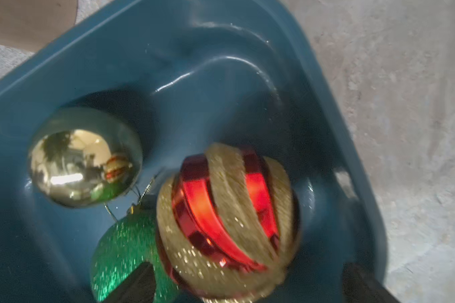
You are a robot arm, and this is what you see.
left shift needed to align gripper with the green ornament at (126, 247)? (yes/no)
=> yes
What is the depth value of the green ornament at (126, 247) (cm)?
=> ~13.3 cm
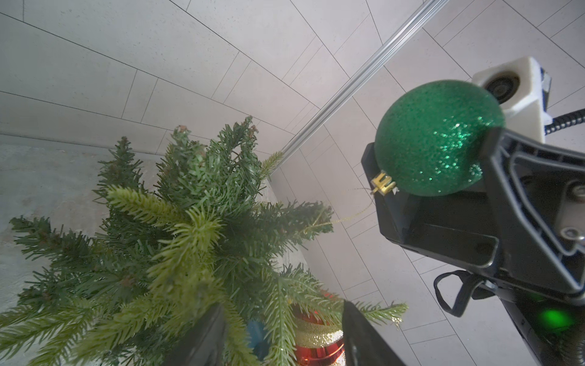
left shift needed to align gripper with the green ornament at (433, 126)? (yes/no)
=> no
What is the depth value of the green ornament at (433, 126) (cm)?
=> ~9.4 cm
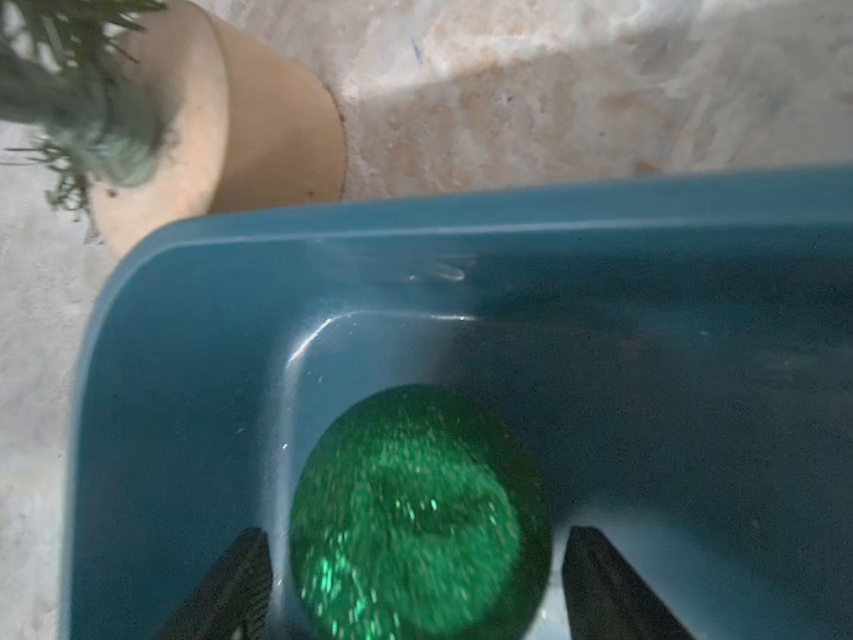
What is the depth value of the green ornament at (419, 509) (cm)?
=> ~8.8 cm
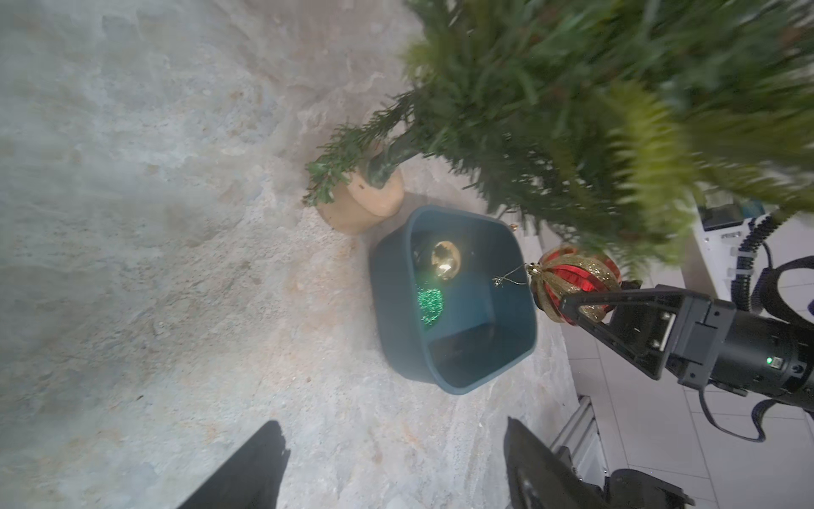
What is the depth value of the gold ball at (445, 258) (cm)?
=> ~29.7 cm
